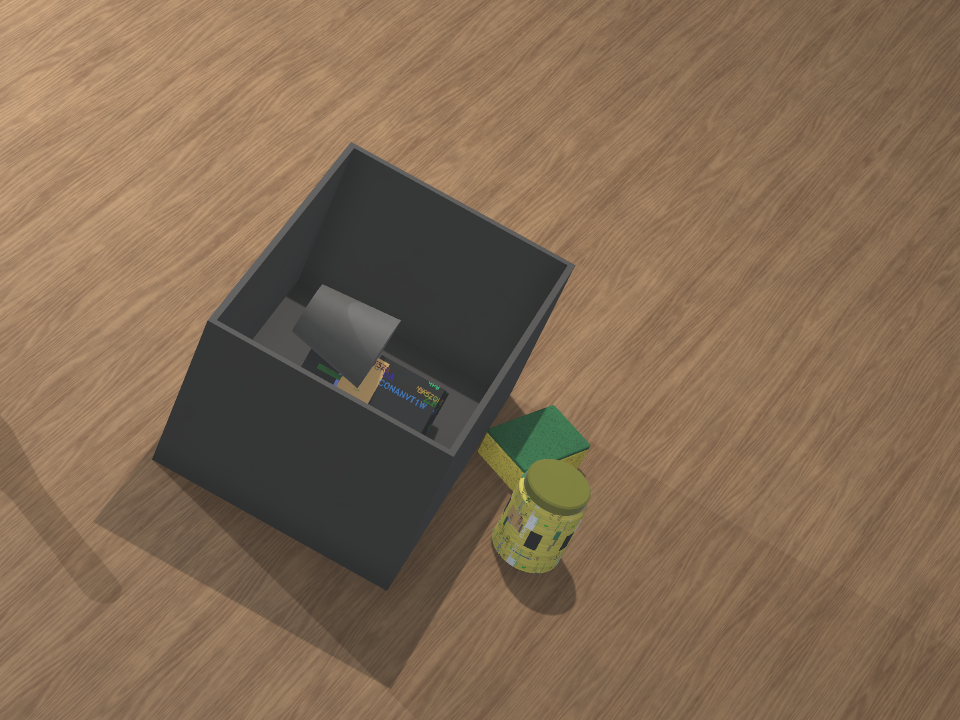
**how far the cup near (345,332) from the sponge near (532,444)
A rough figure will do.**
Looks like 0.3 meters.

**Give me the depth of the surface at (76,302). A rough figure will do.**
About 3.4 meters from the camera.

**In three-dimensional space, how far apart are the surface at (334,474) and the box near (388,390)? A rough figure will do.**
My estimate is 0.2 meters.

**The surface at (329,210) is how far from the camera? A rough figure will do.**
I'd say 3.5 meters.

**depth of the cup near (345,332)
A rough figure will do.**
Approximately 3.3 meters.

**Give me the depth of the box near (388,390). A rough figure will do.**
Its depth is about 3.4 meters.

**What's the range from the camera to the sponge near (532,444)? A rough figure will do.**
Around 3.4 meters.

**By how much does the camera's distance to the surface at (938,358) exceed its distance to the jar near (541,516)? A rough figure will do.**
That's about 0.6 meters.

